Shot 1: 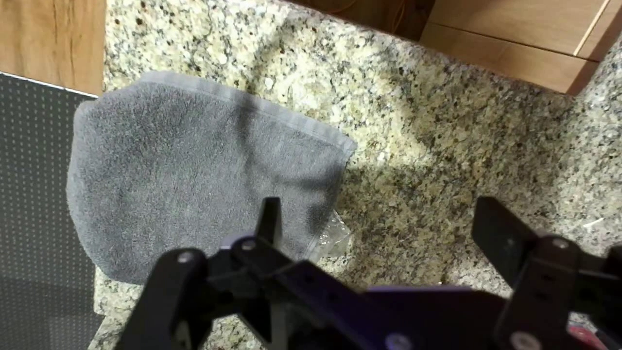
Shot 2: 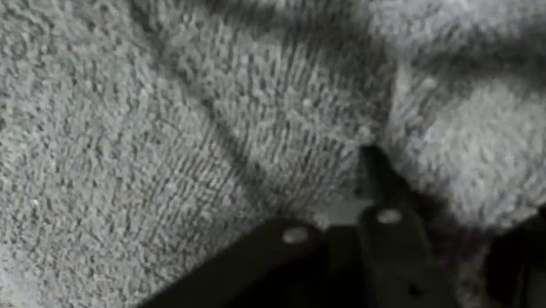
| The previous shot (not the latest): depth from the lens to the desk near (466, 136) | 0.454 meters |
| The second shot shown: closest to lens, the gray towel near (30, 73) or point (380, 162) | Point (380, 162) |
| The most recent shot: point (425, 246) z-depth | 0.119 meters |
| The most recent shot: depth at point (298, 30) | 0.151 meters |
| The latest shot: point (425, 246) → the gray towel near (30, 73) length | 0.132 meters |
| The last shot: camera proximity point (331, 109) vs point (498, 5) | Point (498, 5) |
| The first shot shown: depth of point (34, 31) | 1.143 meters |
